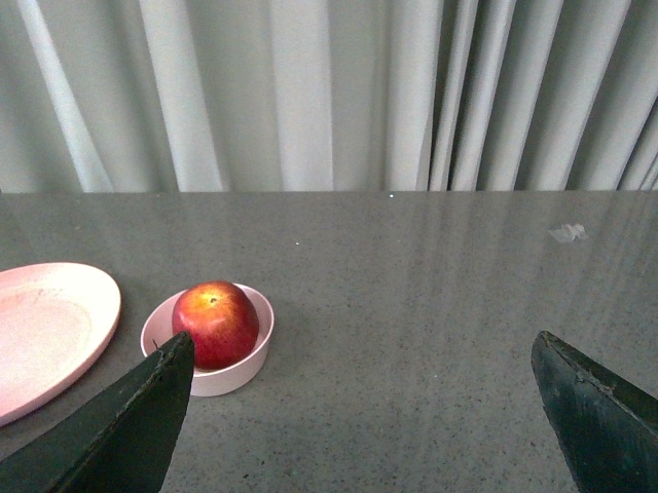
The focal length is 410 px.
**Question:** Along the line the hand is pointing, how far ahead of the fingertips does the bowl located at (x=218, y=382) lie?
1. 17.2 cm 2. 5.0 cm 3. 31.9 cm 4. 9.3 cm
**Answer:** 1.

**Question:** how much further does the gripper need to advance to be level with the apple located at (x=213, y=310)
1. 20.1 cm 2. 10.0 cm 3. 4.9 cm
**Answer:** 1.

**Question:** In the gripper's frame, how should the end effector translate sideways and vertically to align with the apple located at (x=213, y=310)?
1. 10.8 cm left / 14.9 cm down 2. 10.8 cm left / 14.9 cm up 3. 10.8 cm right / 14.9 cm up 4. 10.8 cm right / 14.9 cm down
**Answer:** 1.

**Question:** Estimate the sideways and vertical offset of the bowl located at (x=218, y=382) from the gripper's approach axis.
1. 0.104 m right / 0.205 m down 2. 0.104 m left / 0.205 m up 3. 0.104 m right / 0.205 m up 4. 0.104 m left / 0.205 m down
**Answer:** 4.

